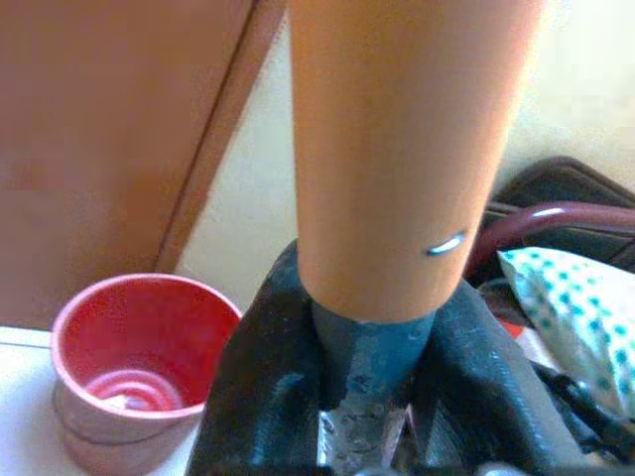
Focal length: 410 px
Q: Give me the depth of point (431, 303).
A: Roughly 0.059 m.
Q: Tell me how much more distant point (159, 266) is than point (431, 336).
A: Roughly 0.701 m.
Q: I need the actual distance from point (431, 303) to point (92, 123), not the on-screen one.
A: Roughly 0.632 m.
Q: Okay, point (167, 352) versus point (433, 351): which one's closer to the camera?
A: Point (433, 351).
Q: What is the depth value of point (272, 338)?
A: Roughly 0.063 m.
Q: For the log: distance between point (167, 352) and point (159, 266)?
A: Roughly 0.181 m.
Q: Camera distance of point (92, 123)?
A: Roughly 0.565 m.
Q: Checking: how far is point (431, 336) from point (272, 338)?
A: Roughly 0.026 m.
